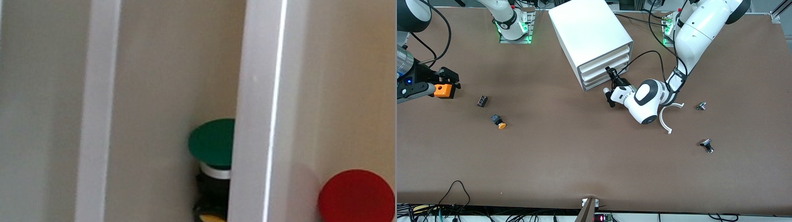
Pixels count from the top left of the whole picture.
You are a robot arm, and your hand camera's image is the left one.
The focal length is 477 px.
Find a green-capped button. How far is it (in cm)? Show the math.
Position in the image: (211, 145)
Edge pixels: (208, 165), (212, 120)
Apparent size = sqrt((212 - 208)^2 + (165 - 120)^2) = 45 px
Physical size: about 2.4 cm
Depth = focal length * physical size / apparent size = 477 * 2.4 / 45 = 25.4 cm
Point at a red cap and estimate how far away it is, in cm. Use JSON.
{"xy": [355, 204], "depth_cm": 25.2}
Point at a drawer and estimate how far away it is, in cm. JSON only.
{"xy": [276, 82], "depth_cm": 14.4}
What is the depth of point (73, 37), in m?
0.234
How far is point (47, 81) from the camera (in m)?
0.225
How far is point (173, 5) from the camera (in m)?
0.209
